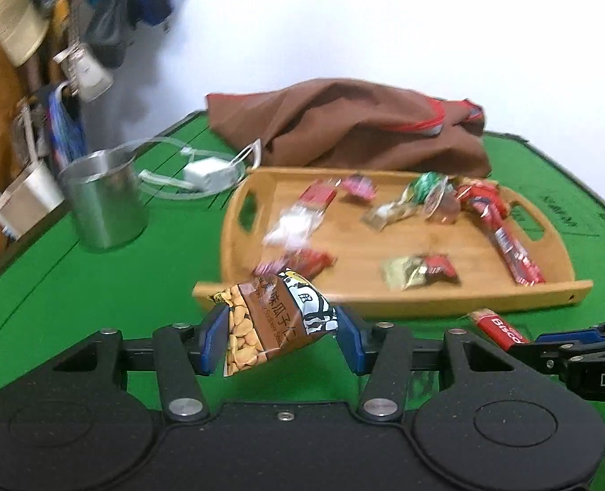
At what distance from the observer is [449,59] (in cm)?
75.5

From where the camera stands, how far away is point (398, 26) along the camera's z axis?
72.3cm

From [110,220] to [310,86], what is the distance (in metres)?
0.336

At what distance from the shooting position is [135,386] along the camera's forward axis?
19.5cm

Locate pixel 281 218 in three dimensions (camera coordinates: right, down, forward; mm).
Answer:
(-21, -27, 333)

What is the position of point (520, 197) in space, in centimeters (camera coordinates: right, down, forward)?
(28.9, -6.0, 36.6)

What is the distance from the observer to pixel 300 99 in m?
0.452

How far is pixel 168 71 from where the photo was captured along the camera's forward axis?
0.833 m

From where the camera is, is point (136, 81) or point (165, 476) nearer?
point (165, 476)

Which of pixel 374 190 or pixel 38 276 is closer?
pixel 38 276

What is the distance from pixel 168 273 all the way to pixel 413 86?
0.821 metres

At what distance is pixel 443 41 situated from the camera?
2.393 feet

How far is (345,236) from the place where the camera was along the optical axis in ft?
1.123

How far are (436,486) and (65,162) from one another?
2.891ft

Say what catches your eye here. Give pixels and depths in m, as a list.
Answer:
- wooden tray [456,301]: 0.244 m
- brown cloth bag [354,128]: 0.432 m
- steel mug [107,199]: 0.302 m

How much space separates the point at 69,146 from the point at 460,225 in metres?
0.816

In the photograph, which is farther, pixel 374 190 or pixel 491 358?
pixel 374 190

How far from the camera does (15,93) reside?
0.524 meters
